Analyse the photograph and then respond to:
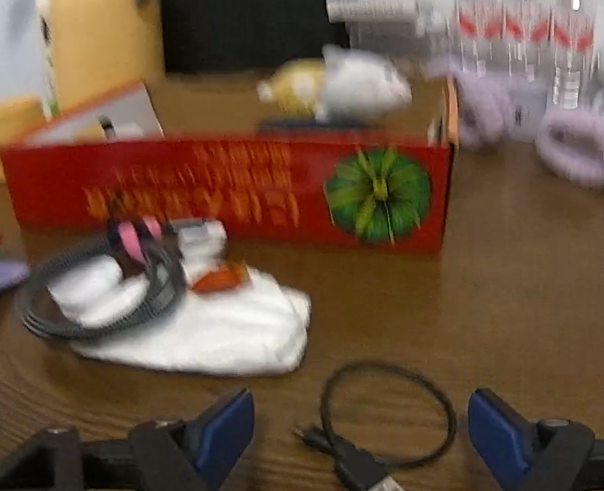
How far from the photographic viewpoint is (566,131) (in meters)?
0.397

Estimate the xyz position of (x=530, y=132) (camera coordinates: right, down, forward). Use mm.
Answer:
(260, -135, 520)

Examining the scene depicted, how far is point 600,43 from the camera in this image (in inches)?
20.66

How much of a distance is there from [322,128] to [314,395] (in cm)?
18.9

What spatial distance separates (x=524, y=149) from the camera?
470 mm

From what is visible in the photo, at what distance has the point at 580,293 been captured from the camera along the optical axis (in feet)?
0.802

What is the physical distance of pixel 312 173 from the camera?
27.5cm

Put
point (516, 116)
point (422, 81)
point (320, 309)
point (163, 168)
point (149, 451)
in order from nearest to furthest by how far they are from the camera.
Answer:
point (149, 451) < point (320, 309) < point (163, 168) < point (422, 81) < point (516, 116)

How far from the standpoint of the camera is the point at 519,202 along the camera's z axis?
354 mm

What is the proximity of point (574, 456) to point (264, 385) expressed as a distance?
144mm

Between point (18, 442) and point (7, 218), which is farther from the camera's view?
point (7, 218)

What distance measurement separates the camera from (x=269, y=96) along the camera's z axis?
1.303ft

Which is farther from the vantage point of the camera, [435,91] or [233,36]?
[233,36]

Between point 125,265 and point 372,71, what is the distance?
0.200 metres

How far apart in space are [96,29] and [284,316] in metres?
0.445

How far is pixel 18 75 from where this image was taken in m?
0.862

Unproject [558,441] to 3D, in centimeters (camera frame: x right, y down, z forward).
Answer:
(4.8, 3.7, 7.9)

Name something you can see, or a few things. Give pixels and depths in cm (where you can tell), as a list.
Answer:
- plush toy (342, 89): 32.0 cm
- coiled braided cable (102, 299)
- white cloth (209, 333): 20.9 cm
- red cardboard box (229, 192): 29.4 cm
- wooden counter (596, 306): 23.2 cm
- short black USB cable (372, 439)
